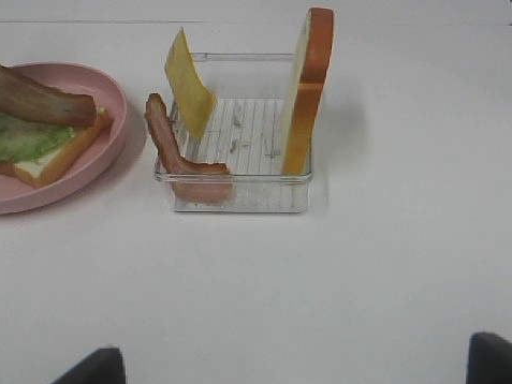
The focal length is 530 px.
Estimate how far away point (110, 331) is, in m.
0.401
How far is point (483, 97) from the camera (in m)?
0.587
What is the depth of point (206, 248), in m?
0.453
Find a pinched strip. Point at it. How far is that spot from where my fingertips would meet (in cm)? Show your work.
Where the fingertips would meet: pixel (289, 376), depth ≈ 12.0 cm
Pinched strip: pixel (8, 91), depth ≈ 46.8 cm
Ahead = object depth − fingertip depth = 46.8 − 12.0 = 34.8 cm
Right of the fingertips ≈ -24.3 cm
Down from the fingertips ≈ -15.7 cm
Straight-line distance = √(ahead² + right² + down²) = √(34.8² + (-24.3)² + (-15.7)²) = 45.3 cm
